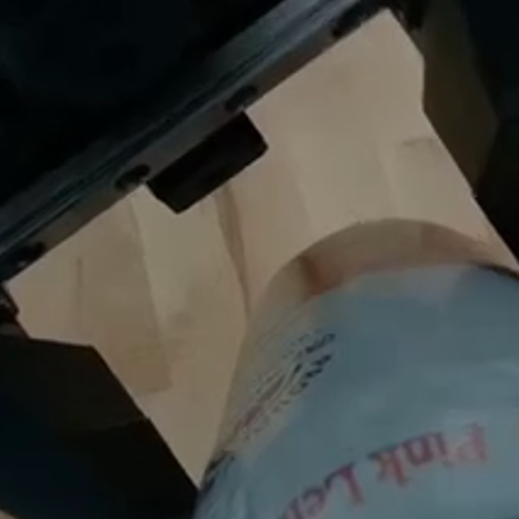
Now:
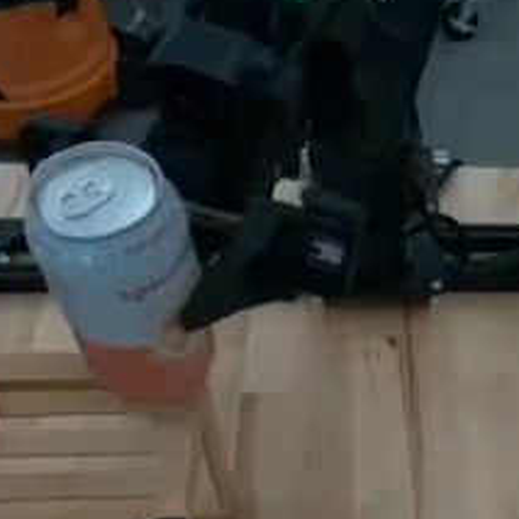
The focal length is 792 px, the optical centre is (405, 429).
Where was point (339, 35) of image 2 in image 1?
out of view
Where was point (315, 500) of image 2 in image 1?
[101, 315]
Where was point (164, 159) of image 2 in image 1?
out of view
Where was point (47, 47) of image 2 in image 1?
out of view
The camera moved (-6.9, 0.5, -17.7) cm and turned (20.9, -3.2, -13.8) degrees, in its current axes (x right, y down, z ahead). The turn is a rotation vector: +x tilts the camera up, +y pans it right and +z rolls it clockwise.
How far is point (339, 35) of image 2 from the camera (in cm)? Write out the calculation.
Match in image 1: out of view, so can't triangulate
Depth by eye ≈ 44.9 cm
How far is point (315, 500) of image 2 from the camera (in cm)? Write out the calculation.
Match in image 1: (101, 315)
Lens distortion: small
Corrected for the turn = (101, 315) rotated by (-20.9, 3.2, 13.8) degrees = (152, 541)
Parallax in x = 152 - 315 = -163 px
Pixels from centre = 152 - 405 = -253 px
Depth = (focal length * move right - pixels from centre * move ahead) / parallax = (792 * (-6.9) - (-253) * (-17.7)) / (-163) = (-5464.8 - 4478.1) / (-163) = -9942.9 / (-163) = 61.0 cm
